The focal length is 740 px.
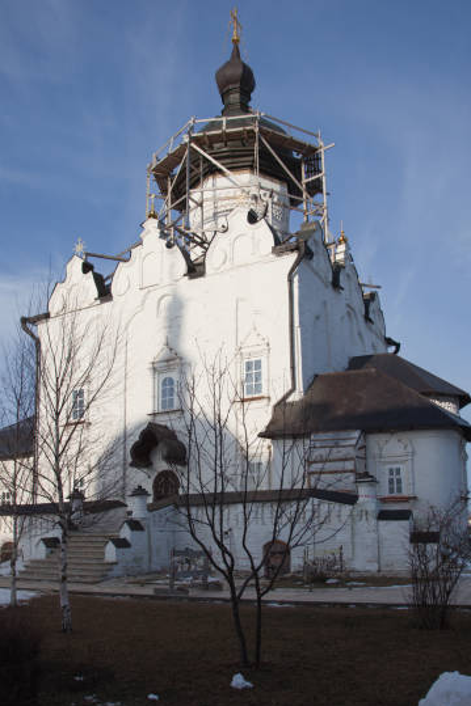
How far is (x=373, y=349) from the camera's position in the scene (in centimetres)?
3123

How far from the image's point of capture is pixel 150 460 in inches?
980

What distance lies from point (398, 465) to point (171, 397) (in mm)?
8095

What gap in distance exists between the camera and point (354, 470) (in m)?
20.4

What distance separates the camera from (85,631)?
995cm

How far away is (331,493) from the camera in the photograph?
18405mm

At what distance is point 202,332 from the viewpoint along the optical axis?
2495 centimetres

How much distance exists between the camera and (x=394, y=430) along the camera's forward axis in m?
21.3

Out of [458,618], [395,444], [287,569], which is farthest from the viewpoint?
[395,444]

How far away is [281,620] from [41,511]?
11.6 metres

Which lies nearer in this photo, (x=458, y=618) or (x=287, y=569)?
(x=458, y=618)

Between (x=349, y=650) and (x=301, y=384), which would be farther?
(x=301, y=384)

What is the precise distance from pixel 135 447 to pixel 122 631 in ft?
48.4

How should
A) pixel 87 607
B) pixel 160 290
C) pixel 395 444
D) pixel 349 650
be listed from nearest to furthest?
pixel 349 650 → pixel 87 607 → pixel 395 444 → pixel 160 290

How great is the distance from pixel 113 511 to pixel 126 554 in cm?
468

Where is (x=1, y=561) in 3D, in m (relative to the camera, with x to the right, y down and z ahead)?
(-7.35, 6.56, 23.09)

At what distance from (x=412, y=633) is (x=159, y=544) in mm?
12008

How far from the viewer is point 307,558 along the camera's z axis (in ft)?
58.5

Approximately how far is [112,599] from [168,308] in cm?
1327

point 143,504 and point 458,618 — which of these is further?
point 143,504

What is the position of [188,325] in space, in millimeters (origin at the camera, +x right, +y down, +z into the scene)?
(-1631, -953, 25363)

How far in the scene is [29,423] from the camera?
15.2 metres

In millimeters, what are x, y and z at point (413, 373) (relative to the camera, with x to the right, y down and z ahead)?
(6292, 738, 26057)
